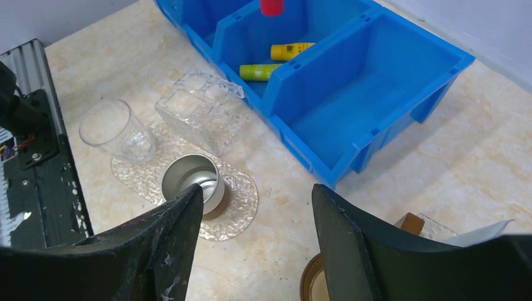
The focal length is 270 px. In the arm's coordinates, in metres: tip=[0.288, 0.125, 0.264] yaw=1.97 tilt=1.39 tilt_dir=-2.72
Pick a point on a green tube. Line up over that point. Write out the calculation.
Green tube: at (253, 72)
Going straight down, the gripper lands at: (284, 259)
Gap right in the picture ≈ -0.043 m
Gap up in the picture ≈ 0.315 m
Picture right, in the arm's axes = (cos(yaw), sin(yaw)) = (cos(1.97), sin(1.97)) = (-0.389, 0.921)
Picture up, in the arm's axes = (-sin(yaw), cos(yaw)) = (-0.921, -0.389)
Move = gap right × picture right + gap up × picture up = -0.043 × (-0.389, 0.921) + 0.315 × (-0.921, -0.389) = (-0.273, -0.162) m
New position = tip + move = (0.288, 0.125) + (-0.273, -0.162) = (0.015, -0.037) m
Distance to move = √((-0.273)² + (-0.162)²) = 0.317 m
Lined up to begin with (within 0.02 m)? 0.317 ≥ 0.02, so no
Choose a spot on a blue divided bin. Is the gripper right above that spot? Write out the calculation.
Blue divided bin: at (364, 84)
Going straight down, the gripper lands at: (284, 259)
Gap right in the picture ≈ 0.153 m
Gap up in the picture ≈ 0.284 m
Picture right, in the arm's axes = (cos(yaw), sin(yaw)) = (cos(1.97), sin(1.97)) = (-0.389, 0.921)
Picture up, in the arm's axes = (-sin(yaw), cos(yaw)) = (-0.921, -0.389)
Move = gap right × picture right + gap up × picture up = 0.153 × (-0.389, 0.921) + 0.284 × (-0.921, -0.389) = (-0.321, 0.030) m
New position = tip + move = (0.288, 0.125) + (-0.321, 0.030) = (-0.033, 0.155) m
Distance to move = √((-0.321)² + 0.030²) = 0.322 m
Lined up (within 0.02 m)? 0.322 ≥ 0.02, so no
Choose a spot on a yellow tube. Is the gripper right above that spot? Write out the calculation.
Yellow tube: at (283, 52)
Going straight down, the gripper lands at: (284, 259)
Gap right in the picture ≈ 0.013 m
Gap up in the picture ≈ 0.357 m
Picture right, in the arm's axes = (cos(yaw), sin(yaw)) = (cos(1.97), sin(1.97)) = (-0.389, 0.921)
Picture up, in the arm's axes = (-sin(yaw), cos(yaw)) = (-0.921, -0.389)
Move = gap right × picture right + gap up × picture up = 0.013 × (-0.389, 0.921) + 0.357 × (-0.921, -0.389) = (-0.334, -0.127) m
New position = tip + move = (0.288, 0.125) + (-0.334, -0.127) = (-0.046, -0.002) m
Distance to move = √((-0.334)² + (-0.127)²) = 0.357 m
Lined up (within 0.02 m)? 0.357 ≥ 0.02, so no
